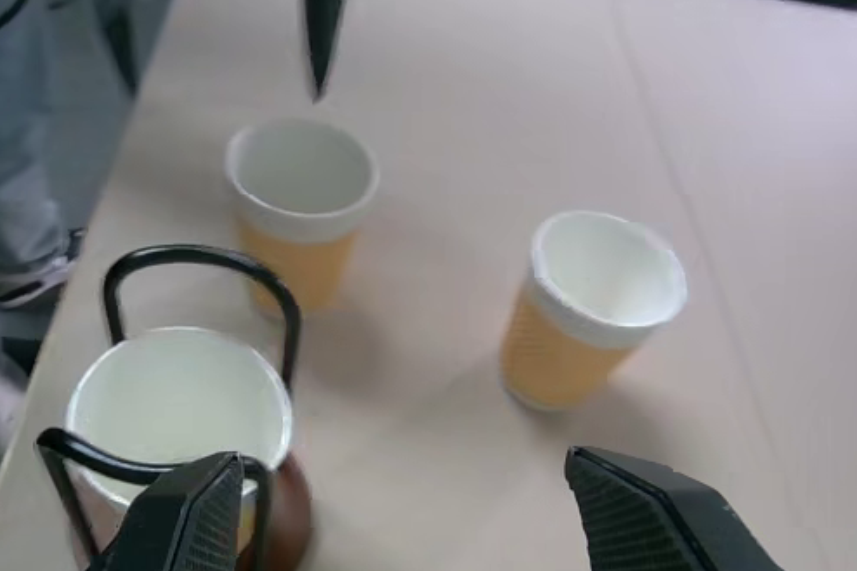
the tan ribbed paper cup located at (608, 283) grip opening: 6cm
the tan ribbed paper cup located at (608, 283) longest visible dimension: 10cm
